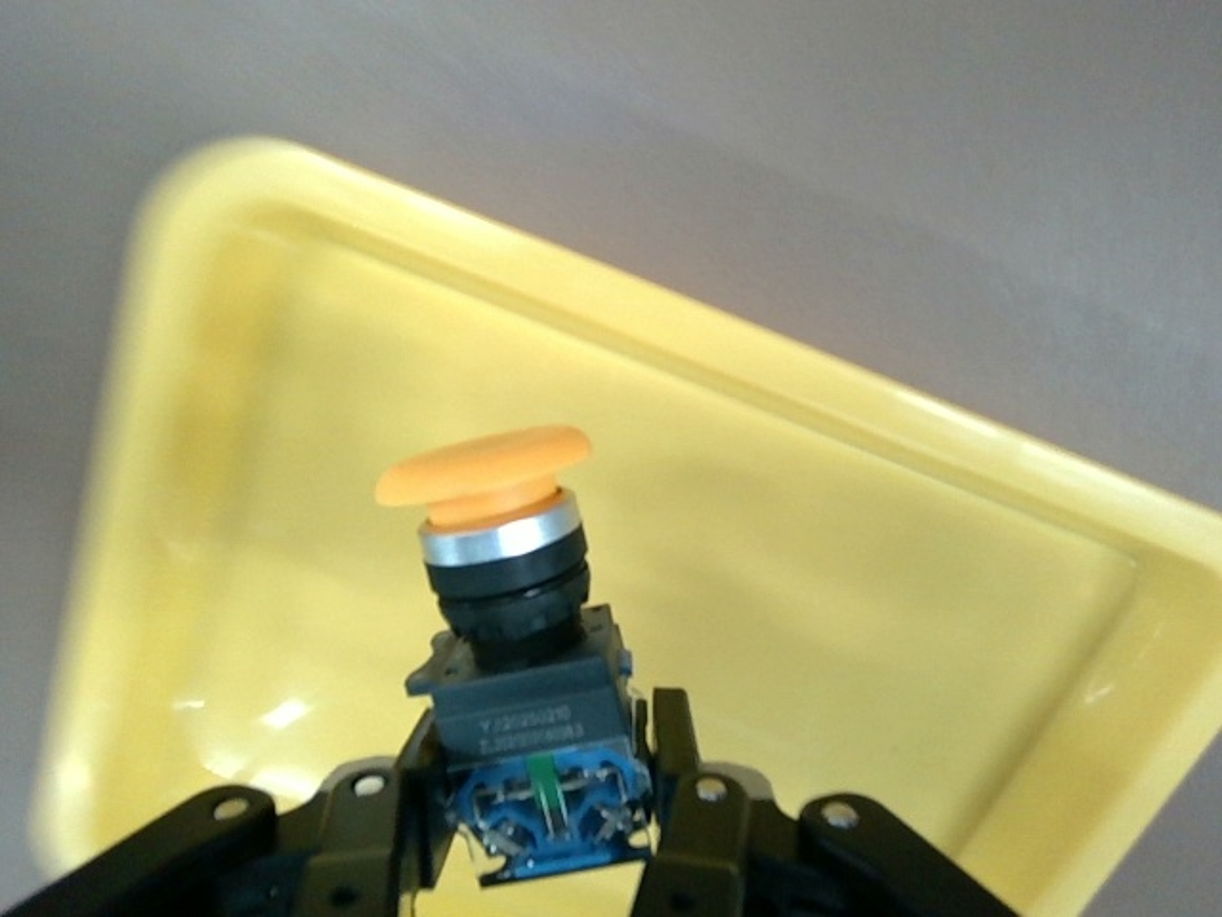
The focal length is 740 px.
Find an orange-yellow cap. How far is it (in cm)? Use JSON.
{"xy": [478, 482], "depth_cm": 12.1}
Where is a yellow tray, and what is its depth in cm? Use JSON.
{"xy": [909, 606], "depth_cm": 24.1}
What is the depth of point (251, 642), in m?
0.252
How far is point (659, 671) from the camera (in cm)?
25.1
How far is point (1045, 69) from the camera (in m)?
0.195
